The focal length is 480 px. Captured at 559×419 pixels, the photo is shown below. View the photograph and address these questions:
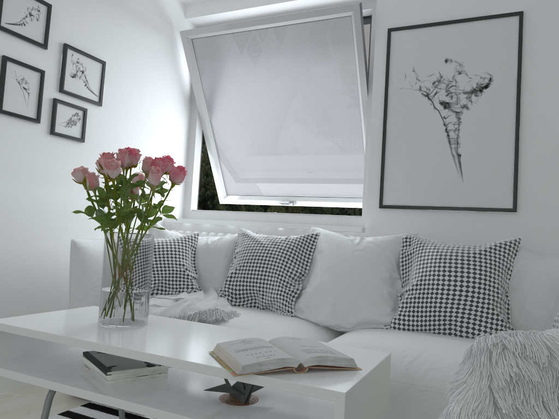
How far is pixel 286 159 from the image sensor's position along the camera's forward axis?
353 centimetres

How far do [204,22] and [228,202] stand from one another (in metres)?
1.37

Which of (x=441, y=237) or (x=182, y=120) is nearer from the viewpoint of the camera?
(x=441, y=237)

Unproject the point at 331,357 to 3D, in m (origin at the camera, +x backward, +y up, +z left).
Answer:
(-1.21, -0.37, -0.13)

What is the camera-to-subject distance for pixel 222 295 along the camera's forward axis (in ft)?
8.43

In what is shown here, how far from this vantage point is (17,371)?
1.50 meters

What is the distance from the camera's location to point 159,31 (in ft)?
10.8

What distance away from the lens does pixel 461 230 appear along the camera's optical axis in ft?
8.63

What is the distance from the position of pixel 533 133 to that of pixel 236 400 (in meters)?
2.07

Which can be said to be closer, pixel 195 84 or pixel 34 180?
pixel 34 180

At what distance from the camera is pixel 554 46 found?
250 cm

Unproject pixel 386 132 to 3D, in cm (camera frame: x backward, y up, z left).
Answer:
(-284, 45, -63)

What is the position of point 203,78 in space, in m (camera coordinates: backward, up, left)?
(-3.51, 0.95, 0.55)

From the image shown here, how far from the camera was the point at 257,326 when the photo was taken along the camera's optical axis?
6.83 ft

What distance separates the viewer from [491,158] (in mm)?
2584

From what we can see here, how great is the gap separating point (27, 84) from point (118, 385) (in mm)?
1691

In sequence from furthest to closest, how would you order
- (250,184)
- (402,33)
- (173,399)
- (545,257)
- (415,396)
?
(250,184), (402,33), (545,257), (415,396), (173,399)

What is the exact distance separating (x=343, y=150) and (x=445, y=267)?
138cm

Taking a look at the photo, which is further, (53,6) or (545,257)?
(53,6)

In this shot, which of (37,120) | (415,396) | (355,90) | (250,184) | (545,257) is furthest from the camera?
(250,184)

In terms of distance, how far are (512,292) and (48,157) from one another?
234 cm

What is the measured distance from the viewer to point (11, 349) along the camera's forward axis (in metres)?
1.62

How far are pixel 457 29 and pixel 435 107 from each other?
1.47 ft
